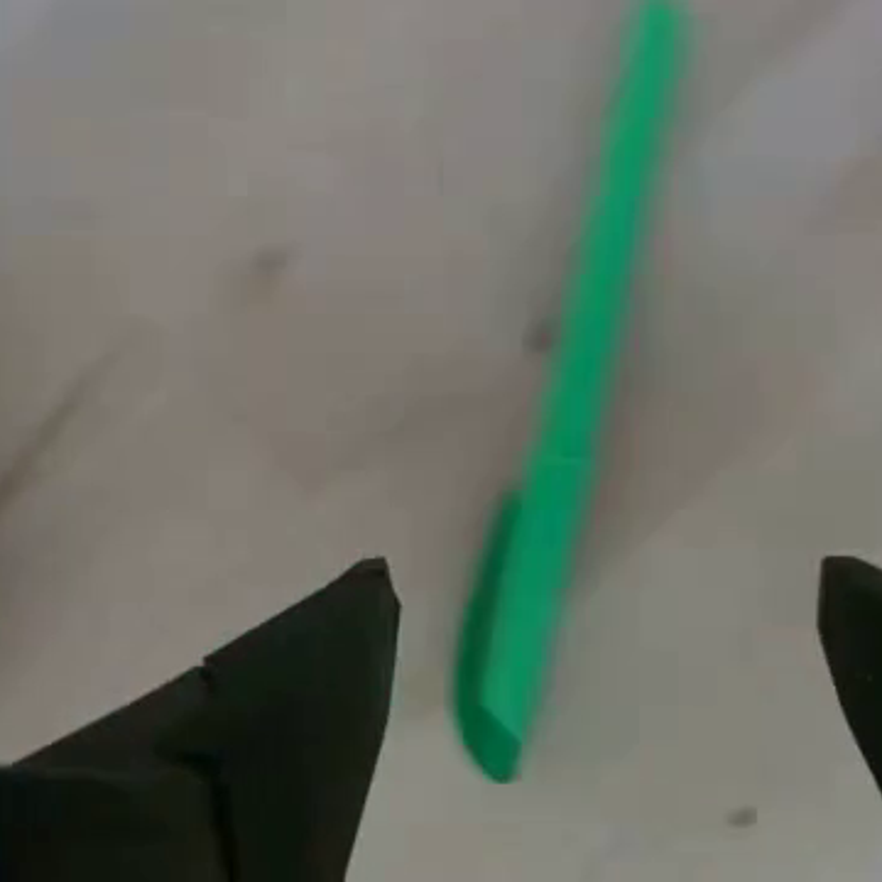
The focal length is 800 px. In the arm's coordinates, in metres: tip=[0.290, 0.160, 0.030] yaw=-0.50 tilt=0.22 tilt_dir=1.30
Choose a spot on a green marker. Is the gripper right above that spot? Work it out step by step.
Green marker: at (572, 444)
Spot straight below the gripper: (593, 516)
Gap right in the image: about -0.004 m
Gap up in the image: about 0.014 m
Image right, in the arm's axes = (cos(yaw), sin(yaw)) = (cos(-0.50), sin(-0.50)) = (0.878, -0.479)
Image up, in the arm's axes = (-sin(yaw), cos(yaw)) = (0.479, 0.878)
Move = gap right * image right + gap up * image up = -0.004 * (0.878, -0.479) + 0.014 * (0.479, 0.878) = (0.003, 0.014) m
Target = tip + move = (0.290, 0.160) + (0.003, 0.014) = (0.293, 0.174) m
Length of the move = sqrt(0.003^2 + 0.014^2) = 0.014 m
Lined up (within 0.02 m)? 0.014 < 0.02, so yes
